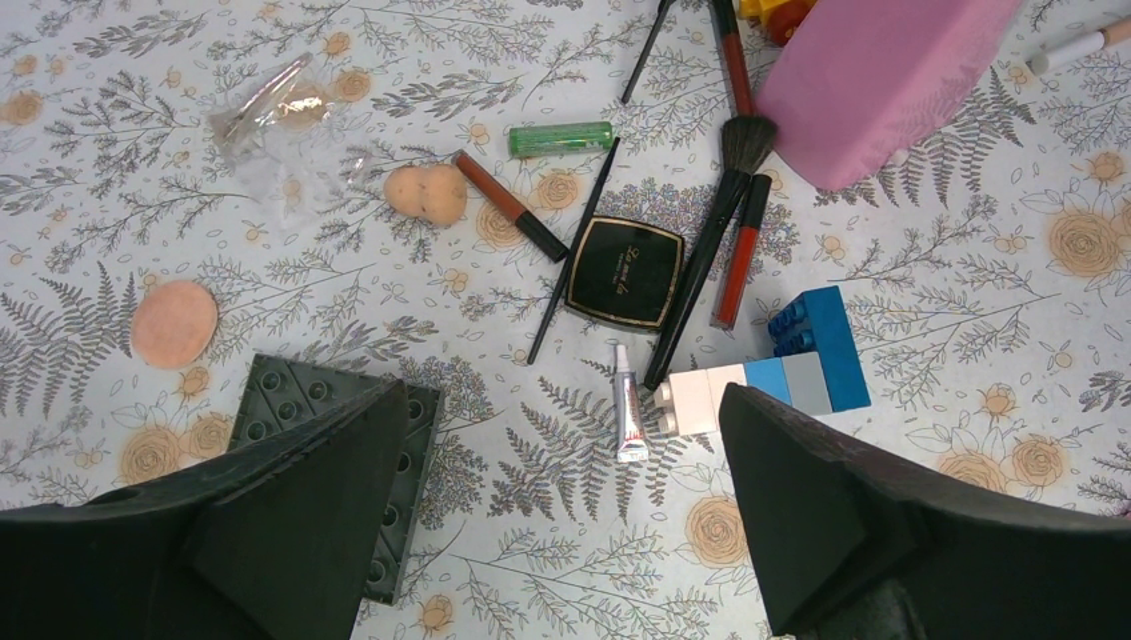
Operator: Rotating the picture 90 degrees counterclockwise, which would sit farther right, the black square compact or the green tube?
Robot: the black square compact
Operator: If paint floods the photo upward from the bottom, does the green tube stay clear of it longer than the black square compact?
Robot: yes
